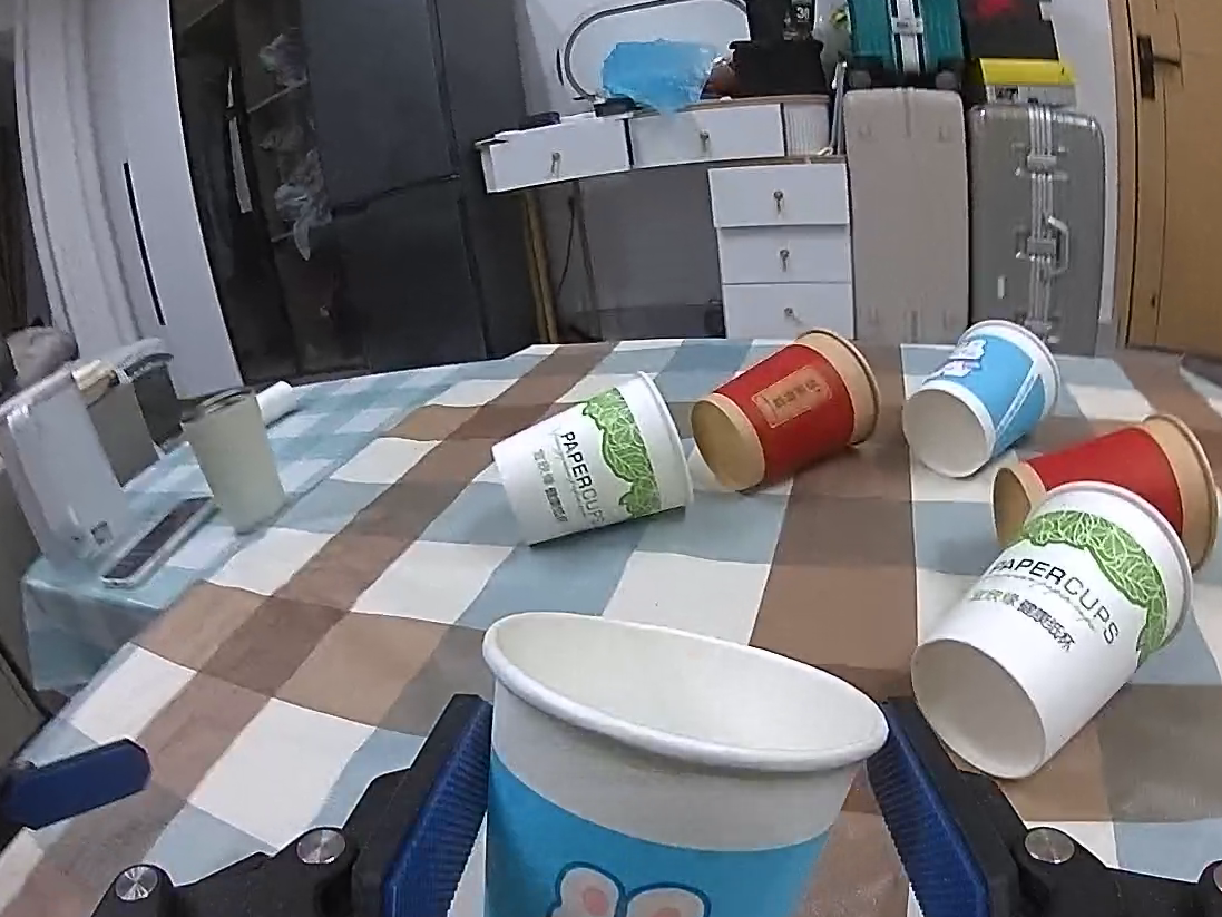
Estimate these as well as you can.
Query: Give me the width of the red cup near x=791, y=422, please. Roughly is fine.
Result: 7 cm
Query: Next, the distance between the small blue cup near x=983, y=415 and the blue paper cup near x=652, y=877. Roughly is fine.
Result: 35 cm
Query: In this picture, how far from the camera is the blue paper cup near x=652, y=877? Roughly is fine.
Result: 9 cm
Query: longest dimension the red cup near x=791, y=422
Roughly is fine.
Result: 12 cm
